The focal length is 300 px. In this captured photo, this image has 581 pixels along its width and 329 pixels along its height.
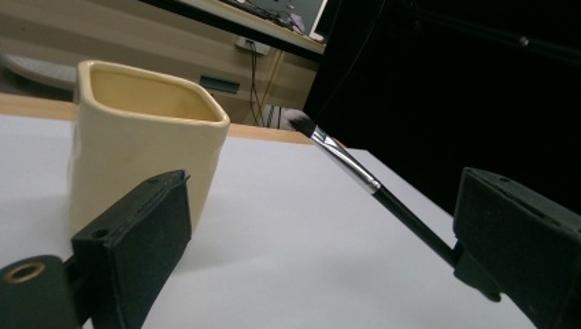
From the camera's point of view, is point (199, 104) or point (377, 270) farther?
point (377, 270)

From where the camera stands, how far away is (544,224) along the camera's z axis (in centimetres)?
6.4

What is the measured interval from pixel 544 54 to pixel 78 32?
1.631m

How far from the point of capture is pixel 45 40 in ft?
3.544

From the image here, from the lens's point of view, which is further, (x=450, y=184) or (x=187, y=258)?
(x=450, y=184)

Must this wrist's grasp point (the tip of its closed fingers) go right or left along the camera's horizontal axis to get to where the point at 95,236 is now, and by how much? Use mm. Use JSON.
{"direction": "left", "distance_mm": 49}

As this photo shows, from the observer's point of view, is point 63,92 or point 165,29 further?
point 63,92

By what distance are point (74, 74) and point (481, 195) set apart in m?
1.949

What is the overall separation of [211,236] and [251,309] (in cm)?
7.3

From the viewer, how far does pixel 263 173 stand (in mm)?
384

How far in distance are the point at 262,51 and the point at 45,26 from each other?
857 millimetres

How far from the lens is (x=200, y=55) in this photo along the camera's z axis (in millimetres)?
1386

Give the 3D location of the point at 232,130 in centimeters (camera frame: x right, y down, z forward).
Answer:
(-9.7, -5.5, 49.9)

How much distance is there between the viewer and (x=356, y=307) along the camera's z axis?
0.806 feet

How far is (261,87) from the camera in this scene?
1.649 meters

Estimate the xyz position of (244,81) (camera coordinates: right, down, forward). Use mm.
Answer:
(-241, -439, 1583)

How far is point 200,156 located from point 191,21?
1300 mm

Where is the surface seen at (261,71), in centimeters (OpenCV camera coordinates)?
(-15.4, -49.3, 159.1)

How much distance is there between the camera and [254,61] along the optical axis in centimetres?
152.0

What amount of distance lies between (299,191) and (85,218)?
245 millimetres

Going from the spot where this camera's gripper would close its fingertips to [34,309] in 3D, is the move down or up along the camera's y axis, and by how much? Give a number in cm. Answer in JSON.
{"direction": "down", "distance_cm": 1.6}

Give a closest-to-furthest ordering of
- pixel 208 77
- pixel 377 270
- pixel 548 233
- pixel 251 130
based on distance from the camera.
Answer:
pixel 548 233
pixel 377 270
pixel 251 130
pixel 208 77

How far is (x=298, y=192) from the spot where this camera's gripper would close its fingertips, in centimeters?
26.5

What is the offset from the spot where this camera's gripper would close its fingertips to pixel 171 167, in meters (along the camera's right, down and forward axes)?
(-0.081, -0.004, 0.065)

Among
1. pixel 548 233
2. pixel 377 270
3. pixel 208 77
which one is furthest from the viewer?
pixel 208 77

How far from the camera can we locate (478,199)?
84mm

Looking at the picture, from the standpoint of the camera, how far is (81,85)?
0.157 m
